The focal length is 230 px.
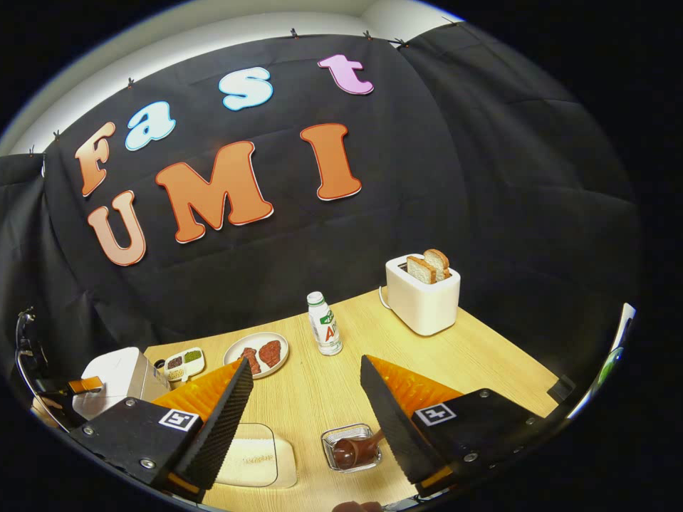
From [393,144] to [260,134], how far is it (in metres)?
0.487

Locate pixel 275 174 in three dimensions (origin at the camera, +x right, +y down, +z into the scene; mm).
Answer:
(-208, -309, 688)

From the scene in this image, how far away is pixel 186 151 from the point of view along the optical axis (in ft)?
1.846

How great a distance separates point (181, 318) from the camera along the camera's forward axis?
0.738 metres

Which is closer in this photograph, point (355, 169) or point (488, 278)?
point (355, 169)

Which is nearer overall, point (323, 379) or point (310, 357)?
point (323, 379)

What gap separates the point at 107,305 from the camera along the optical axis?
2.024 ft

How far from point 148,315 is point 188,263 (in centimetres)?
38.1

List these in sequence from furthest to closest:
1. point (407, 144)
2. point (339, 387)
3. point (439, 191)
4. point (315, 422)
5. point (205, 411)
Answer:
point (439, 191) > point (407, 144) > point (339, 387) > point (315, 422) > point (205, 411)

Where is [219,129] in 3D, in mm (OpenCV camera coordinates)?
(-383, -491, 577)

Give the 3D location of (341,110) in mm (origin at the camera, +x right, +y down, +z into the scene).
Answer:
(29, -596, 675)

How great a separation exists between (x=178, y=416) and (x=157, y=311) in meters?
0.971

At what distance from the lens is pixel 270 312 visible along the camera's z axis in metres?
0.834

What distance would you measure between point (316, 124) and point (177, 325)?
1053 mm

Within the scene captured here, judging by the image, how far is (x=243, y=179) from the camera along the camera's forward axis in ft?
2.165

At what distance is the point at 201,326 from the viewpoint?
0.772 meters

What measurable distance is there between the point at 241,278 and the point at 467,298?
3.425ft

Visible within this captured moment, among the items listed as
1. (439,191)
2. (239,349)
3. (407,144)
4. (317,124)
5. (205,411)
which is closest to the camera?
(205,411)

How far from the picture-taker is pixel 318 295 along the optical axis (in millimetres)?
477

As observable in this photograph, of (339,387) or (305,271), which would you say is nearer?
(339,387)

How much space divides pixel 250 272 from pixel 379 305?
0.464m

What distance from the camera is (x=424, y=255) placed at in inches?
22.03

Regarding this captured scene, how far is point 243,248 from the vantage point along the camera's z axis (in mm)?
732
